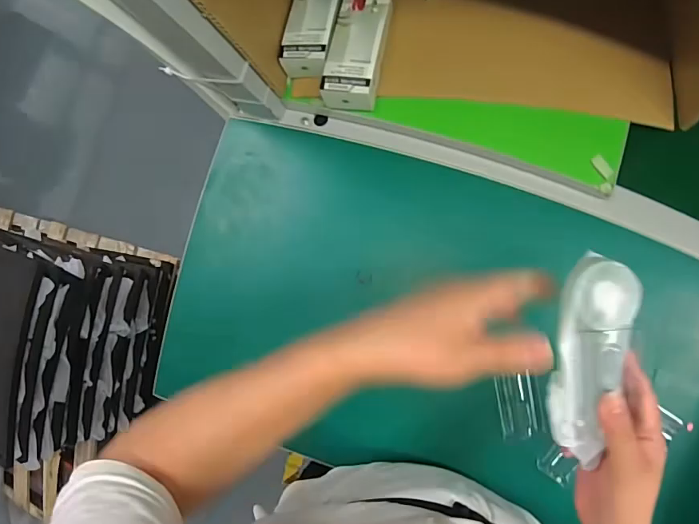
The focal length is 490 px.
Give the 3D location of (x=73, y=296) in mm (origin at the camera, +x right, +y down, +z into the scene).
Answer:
(-576, 47, 908)

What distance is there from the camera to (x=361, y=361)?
283 mm

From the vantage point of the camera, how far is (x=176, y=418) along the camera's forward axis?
10.96 inches

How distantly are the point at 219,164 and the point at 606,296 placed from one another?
44.7 cm

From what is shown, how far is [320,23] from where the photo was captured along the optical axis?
0.46 meters

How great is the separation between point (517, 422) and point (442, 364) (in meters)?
0.24

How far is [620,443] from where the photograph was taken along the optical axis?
264 millimetres

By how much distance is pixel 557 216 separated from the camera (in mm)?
476

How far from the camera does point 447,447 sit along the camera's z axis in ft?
1.59

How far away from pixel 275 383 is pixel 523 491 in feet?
1.07

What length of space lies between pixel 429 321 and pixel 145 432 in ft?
0.62

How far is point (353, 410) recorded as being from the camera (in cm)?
52.4

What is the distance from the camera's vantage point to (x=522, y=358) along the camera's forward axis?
26.1 cm

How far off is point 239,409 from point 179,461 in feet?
0.17

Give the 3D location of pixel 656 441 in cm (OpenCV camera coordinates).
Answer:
(20.2, 11.3, 26.3)

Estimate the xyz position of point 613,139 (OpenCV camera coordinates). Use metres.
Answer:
(0.262, -0.135, 0.441)

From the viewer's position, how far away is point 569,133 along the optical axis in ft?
1.48
